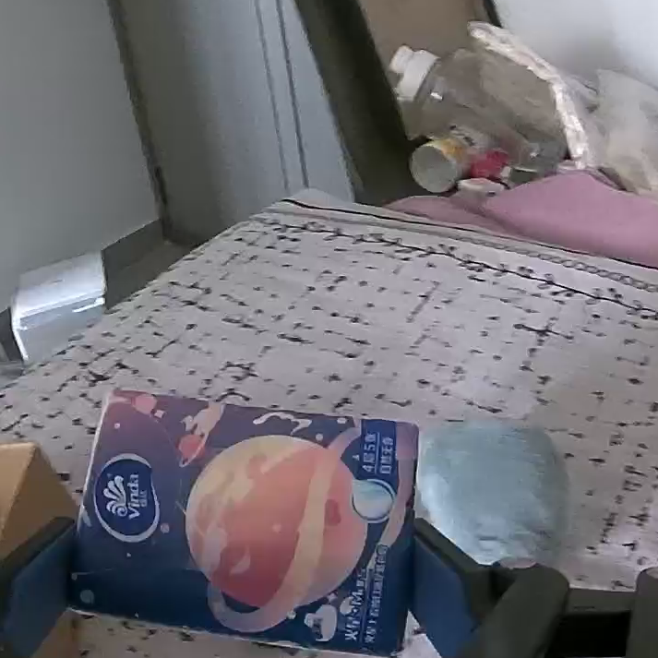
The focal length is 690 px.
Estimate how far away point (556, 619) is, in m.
0.08
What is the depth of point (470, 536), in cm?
29.5
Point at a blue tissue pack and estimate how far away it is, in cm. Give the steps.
Pixel: (227, 520)
Edges: (82, 502), (411, 541)
Apparent size = √((411 - 82)² + (541 - 502)²) = 331 px
Actual size ≈ 6.4 cm
Depth = focal length × actual size / apparent size = 690 × 6.4 / 331 = 13.3 cm
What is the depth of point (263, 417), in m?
0.14
